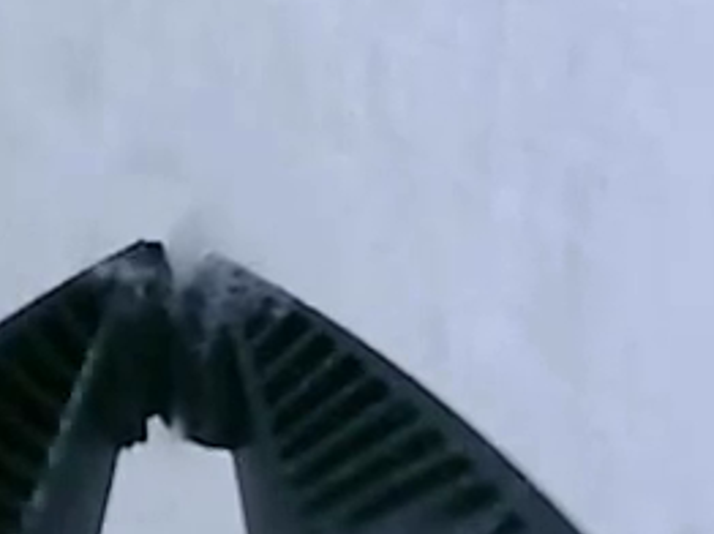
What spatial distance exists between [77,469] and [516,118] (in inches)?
5.84

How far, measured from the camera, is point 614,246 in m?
0.239

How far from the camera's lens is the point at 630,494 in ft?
0.747

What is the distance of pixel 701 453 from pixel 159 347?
134 millimetres

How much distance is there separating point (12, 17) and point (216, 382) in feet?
0.365

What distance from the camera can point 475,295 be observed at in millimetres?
227

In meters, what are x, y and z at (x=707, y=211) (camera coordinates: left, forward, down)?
(-0.069, 0.248, -0.011)

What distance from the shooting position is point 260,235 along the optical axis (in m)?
0.216

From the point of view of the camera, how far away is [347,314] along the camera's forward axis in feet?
0.715

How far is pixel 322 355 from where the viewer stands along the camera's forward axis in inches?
4.72

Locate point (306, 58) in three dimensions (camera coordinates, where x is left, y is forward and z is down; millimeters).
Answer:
(9, 228, -39)

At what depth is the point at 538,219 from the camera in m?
0.235

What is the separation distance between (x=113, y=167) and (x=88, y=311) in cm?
8.9

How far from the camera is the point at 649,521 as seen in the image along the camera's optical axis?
0.747ft

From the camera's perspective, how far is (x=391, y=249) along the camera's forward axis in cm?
22.4

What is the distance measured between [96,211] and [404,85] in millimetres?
65

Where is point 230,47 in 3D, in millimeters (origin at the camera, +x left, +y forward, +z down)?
(23, 223, -40)
